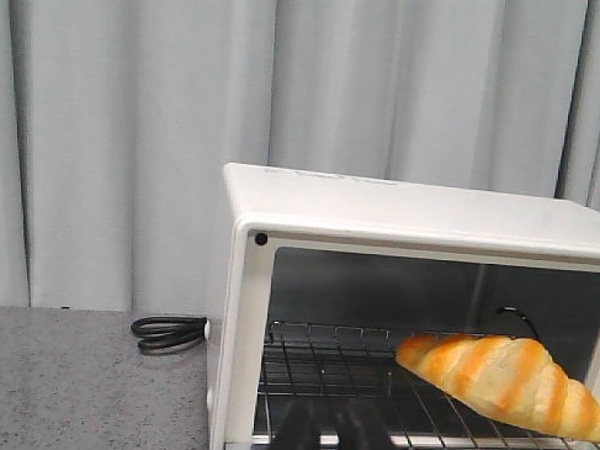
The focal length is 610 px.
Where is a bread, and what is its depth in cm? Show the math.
Location: (508, 379)
Edge pixels: (398, 348), (596, 402)
Apparent size = sqrt((596 - 398)^2 + (402 - 348)^2) = 205 px
Physical size ≈ 14.5 cm
Depth = focal length * physical size / apparent size = 610 * 14.5 / 205 = 43.1 cm
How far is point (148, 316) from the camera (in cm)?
69.6
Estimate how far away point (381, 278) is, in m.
0.592
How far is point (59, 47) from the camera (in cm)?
60.1
